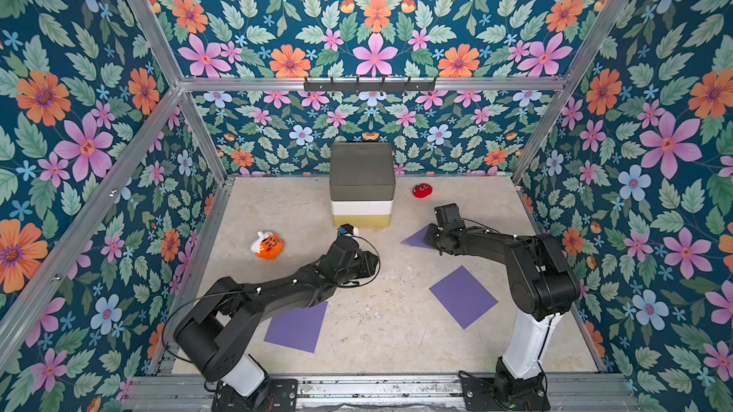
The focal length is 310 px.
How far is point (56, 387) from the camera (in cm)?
58.5
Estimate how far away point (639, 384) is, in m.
0.739
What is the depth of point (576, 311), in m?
0.937
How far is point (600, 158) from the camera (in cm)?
85.1
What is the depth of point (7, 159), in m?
0.510
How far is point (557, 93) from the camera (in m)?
0.968
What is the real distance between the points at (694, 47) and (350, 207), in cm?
85.1
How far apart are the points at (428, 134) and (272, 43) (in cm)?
59.6
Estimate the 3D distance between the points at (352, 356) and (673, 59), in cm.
100.0
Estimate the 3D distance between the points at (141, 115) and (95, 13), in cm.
23.4
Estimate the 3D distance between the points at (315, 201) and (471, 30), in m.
0.726
